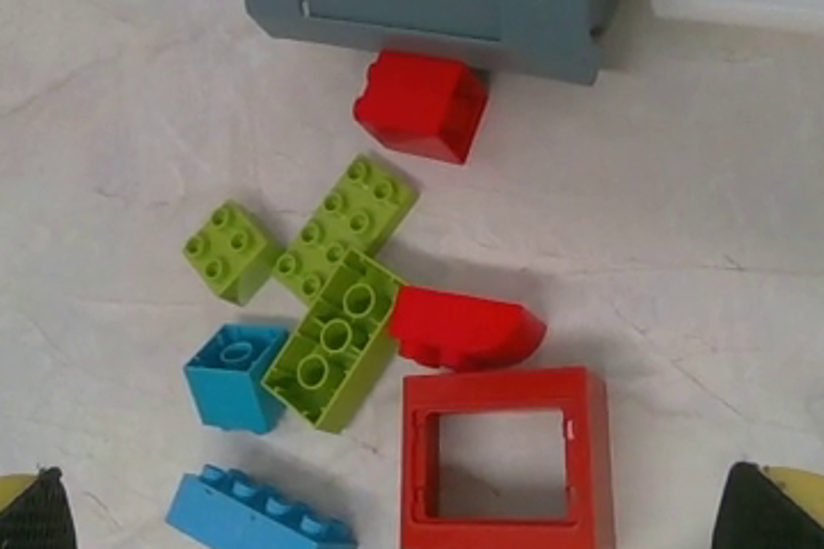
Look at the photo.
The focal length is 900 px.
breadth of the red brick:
5.0 cm
